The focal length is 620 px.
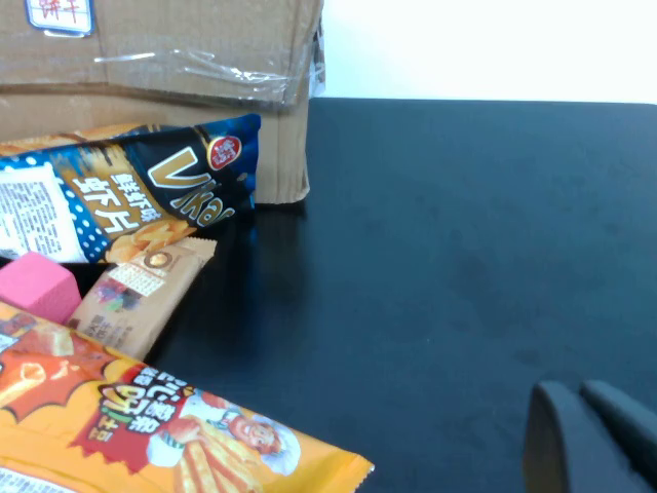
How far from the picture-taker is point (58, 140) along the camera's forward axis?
1.373 feet

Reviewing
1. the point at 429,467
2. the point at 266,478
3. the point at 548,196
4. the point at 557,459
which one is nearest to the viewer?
the point at 557,459

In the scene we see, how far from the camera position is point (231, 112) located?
444 mm

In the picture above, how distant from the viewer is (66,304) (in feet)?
1.298

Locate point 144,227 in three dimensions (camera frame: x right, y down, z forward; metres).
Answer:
(-0.125, -0.022, 0.426)

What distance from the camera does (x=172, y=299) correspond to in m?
0.408

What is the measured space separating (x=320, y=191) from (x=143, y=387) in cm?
27.8

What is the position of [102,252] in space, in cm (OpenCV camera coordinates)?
(-15.1, -0.5, 42.0)

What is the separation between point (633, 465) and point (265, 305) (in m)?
0.355

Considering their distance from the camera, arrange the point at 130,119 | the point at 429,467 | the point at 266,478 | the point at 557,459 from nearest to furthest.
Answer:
the point at 557,459 → the point at 266,478 → the point at 429,467 → the point at 130,119

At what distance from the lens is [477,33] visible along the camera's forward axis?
25.36 inches

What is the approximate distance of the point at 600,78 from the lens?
68.7 centimetres

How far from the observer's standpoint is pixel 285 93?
0.428 metres

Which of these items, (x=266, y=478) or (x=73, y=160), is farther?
(x=73, y=160)

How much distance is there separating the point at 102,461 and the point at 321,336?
181 mm

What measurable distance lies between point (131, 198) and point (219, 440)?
19.5cm

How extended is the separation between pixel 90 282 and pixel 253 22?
204 mm

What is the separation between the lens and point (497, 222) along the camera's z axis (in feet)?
1.713

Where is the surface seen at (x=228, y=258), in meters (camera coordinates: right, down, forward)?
(-0.073, -0.001, 0.462)

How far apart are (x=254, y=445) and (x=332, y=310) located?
0.165 m

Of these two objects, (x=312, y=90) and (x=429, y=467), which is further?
(x=312, y=90)

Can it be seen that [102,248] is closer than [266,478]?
No

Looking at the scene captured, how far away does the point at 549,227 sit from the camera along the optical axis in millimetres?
521
